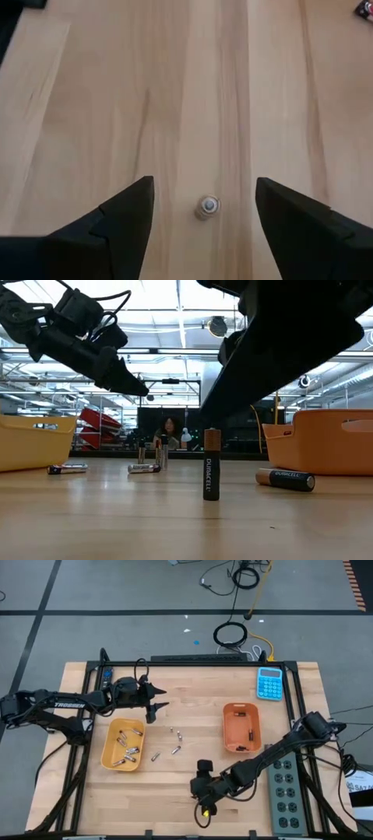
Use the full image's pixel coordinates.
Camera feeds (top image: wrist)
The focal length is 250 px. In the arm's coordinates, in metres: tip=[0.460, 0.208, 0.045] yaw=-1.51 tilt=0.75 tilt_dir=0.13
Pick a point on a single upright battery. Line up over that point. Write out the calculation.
Single upright battery: pixel (207, 206)
Going straight down, the gripper lands at: (206, 200)
Error right in the image ≈ 0.000 m
Error up in the image ≈ -0.004 m
Image right, in the arm's axes = (cos(yaw), sin(yaw)) = (cos(-1.51), sin(-1.51)) = (0.061, -0.998)
Image up, in the arm's axes = (-sin(yaw), cos(yaw)) = (0.998, 0.061)
Move = error right × image right + error up × image up = 0.000 × (0.061, -0.998) + (-0.004) × (0.998, 0.061) = (-0.004, 0.000) m
New position = tip + move = (0.460, 0.208) + (-0.004, 0.000) = (0.456, 0.208) m
Distance to move = √((-0.004)² + 0.000²) = 0.004 m
Lined up before the move (within 0.02 m)? 0.004 < 0.02, so yes
